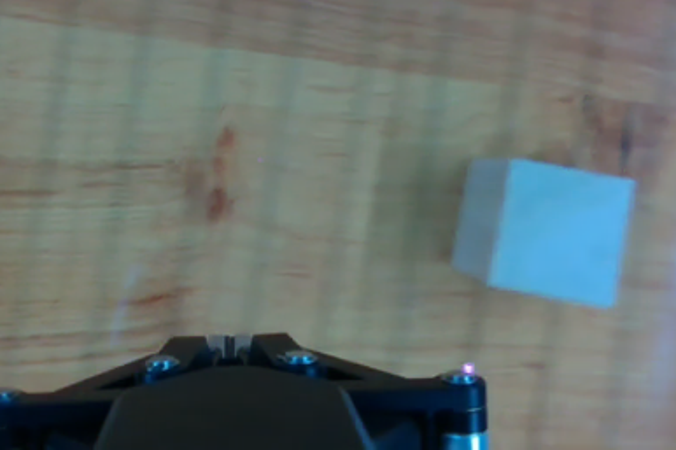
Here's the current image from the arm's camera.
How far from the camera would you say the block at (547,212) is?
approx. 0.365 metres
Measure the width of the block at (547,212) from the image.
approx. 0.079 metres
